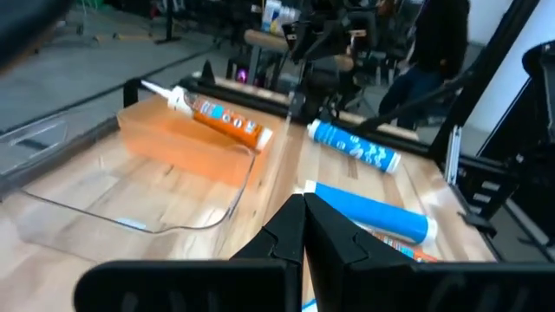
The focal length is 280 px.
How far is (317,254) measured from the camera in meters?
0.080

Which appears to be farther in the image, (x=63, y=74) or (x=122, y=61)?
(x=122, y=61)

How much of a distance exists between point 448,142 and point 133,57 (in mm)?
3789

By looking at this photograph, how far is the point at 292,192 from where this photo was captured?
20.01 inches

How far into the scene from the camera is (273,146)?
0.638 m

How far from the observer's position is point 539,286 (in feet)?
0.114

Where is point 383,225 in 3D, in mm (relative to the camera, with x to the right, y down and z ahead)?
(166, 107, 445)

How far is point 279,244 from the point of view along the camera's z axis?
0.066m

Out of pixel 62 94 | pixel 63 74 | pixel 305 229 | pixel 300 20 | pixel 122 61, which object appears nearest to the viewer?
pixel 305 229

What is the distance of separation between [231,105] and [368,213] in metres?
0.489

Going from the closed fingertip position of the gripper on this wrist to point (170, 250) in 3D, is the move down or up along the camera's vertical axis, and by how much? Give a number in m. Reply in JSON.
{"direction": "down", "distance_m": 0.096}

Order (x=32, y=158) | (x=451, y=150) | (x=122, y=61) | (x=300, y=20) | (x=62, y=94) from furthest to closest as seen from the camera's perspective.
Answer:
1. (x=122, y=61)
2. (x=62, y=94)
3. (x=451, y=150)
4. (x=300, y=20)
5. (x=32, y=158)

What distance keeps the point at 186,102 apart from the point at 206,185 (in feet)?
0.601

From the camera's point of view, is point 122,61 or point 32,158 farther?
point 122,61

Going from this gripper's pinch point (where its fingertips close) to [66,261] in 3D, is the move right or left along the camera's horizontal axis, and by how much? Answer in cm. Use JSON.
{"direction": "left", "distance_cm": 24.7}

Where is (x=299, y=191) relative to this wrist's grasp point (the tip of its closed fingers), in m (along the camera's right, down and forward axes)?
(0.027, 0.042, 0.405)

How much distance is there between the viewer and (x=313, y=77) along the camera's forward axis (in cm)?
72.0

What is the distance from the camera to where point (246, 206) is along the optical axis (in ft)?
1.477

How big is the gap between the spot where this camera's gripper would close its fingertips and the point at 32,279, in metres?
0.334

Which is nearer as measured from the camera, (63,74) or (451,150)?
(451,150)

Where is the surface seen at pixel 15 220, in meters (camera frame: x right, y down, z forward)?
(-0.319, 0.075, 0.335)

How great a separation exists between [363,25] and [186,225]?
1.378 feet

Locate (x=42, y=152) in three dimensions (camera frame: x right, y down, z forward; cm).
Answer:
(-35.4, -0.9, 41.6)

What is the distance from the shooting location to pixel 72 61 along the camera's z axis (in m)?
2.978

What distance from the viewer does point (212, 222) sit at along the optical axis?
0.406m

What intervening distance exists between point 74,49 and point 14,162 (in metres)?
3.753

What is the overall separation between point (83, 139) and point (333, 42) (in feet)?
1.518
